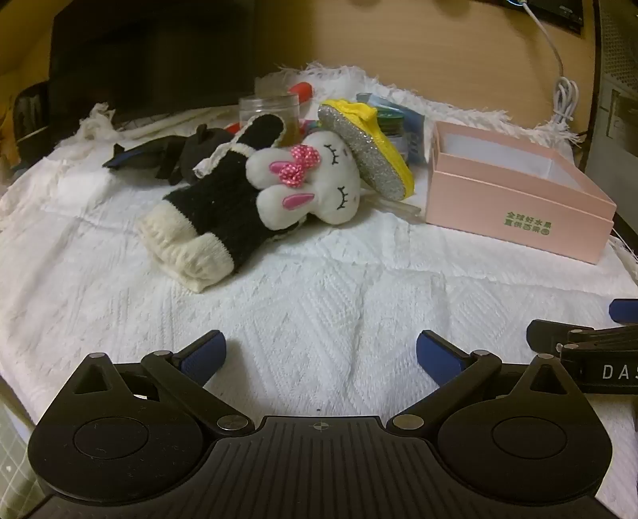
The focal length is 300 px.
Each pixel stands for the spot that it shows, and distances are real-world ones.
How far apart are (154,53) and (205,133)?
12.03 inches

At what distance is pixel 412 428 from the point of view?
59 millimetres

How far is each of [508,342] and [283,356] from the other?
0.132 meters

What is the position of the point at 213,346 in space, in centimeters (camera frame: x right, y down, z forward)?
(-5.2, 3.8, 13.0)

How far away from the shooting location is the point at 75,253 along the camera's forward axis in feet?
0.736

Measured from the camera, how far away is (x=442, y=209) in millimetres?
253

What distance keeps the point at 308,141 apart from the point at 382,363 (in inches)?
7.01

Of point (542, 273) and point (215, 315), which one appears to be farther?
point (542, 273)

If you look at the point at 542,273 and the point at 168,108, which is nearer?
the point at 542,273

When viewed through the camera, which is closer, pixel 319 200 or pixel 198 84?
pixel 319 200

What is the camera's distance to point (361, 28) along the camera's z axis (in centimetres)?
39.5

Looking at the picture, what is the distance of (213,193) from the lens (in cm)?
20.1

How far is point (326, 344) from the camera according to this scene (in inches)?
6.20

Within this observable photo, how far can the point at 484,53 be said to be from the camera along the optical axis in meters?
0.357

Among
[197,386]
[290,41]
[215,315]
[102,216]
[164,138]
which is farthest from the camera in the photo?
[290,41]

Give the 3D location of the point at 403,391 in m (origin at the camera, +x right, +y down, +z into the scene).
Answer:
(0.038, 0.061, 0.133)

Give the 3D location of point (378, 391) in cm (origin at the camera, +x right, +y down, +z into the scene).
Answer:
(2.6, 6.1, 13.4)

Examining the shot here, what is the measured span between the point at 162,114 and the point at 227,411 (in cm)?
59.7

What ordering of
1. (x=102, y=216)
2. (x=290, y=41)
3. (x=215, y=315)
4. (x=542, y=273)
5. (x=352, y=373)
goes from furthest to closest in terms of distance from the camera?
(x=290, y=41), (x=102, y=216), (x=542, y=273), (x=215, y=315), (x=352, y=373)

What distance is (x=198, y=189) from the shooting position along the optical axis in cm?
19.8

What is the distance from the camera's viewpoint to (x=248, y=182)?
21.3cm

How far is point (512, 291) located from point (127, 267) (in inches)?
11.90

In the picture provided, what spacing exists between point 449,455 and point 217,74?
0.514 metres
